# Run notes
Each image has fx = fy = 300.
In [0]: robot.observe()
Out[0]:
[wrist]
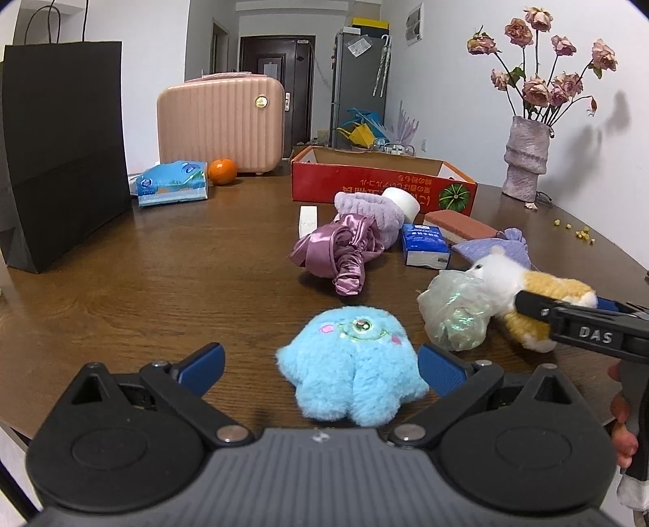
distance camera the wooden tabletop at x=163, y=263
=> roughly 0.32 m
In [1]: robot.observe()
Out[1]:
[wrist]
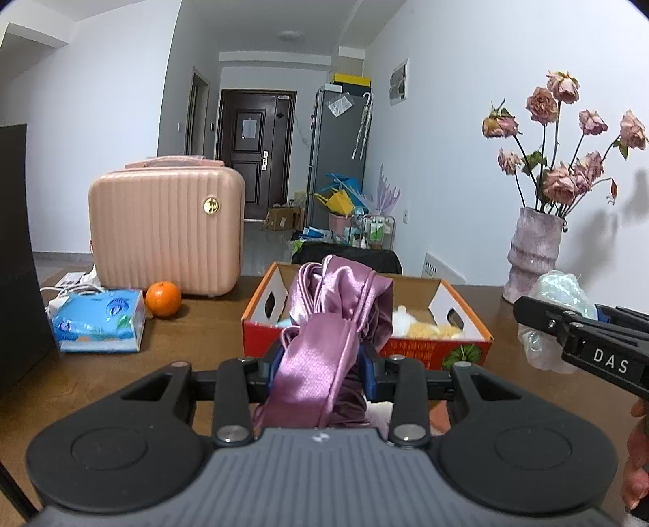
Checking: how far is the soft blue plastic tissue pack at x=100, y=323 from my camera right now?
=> roughly 0.33 m
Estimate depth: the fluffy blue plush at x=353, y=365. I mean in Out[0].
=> roughly 0.17 m
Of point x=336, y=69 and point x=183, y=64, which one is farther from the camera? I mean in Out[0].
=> point x=336, y=69
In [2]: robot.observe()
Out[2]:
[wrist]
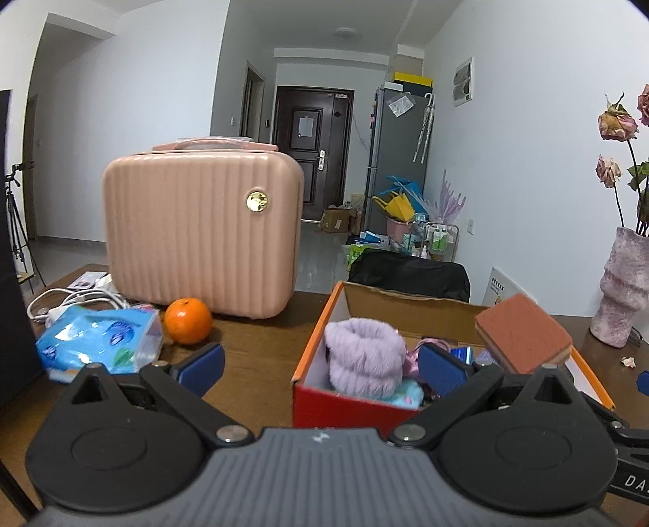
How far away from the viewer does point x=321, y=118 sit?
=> roughly 4.21 m
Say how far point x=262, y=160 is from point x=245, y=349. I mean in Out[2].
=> roughly 0.24 m
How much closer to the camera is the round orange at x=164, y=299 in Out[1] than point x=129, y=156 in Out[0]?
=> 2.04 m
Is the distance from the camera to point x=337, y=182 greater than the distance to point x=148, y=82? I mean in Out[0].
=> no
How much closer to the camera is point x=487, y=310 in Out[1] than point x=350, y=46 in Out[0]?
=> 1.89 m
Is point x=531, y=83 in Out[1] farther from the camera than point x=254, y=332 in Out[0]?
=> yes
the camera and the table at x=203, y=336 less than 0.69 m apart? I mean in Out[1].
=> yes
